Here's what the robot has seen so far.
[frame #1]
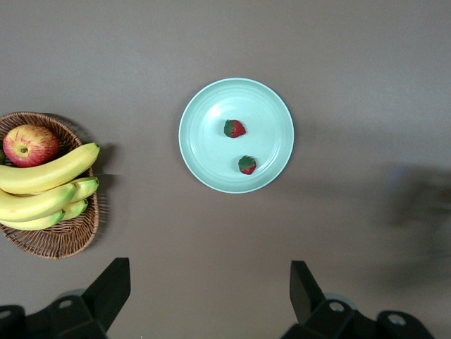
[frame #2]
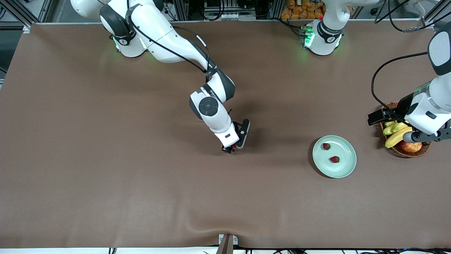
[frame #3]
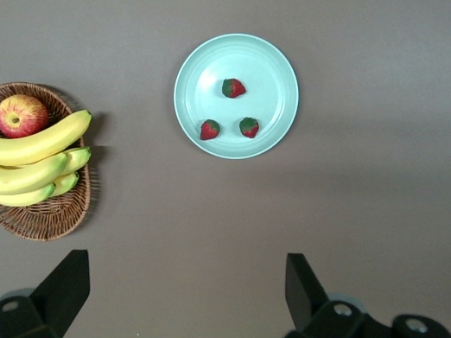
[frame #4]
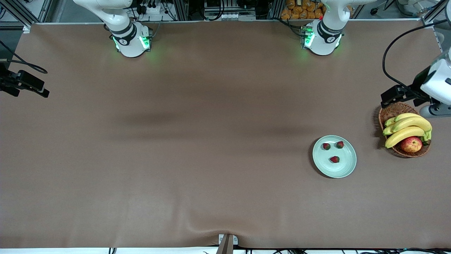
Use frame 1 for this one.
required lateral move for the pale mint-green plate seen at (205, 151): Left.
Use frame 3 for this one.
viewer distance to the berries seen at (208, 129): 21 inches.
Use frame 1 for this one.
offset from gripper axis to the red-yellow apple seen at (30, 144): 12 inches left / 3 inches up.
